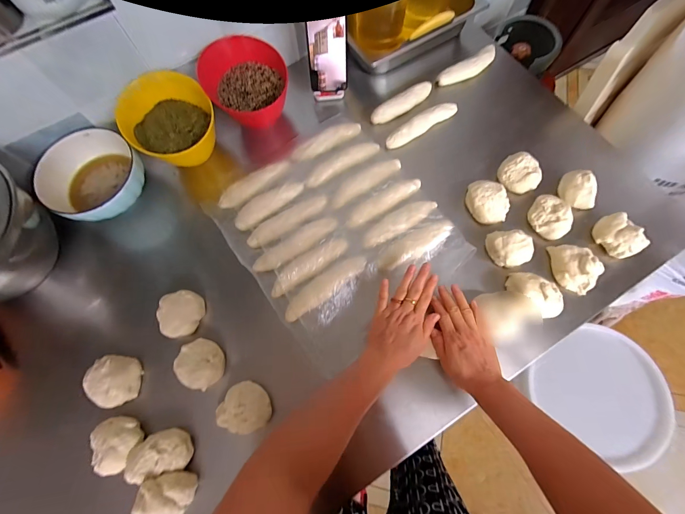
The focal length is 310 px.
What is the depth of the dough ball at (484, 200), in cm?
59.7
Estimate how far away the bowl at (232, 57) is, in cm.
61.4
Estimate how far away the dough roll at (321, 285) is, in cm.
54.2
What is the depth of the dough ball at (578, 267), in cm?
53.1
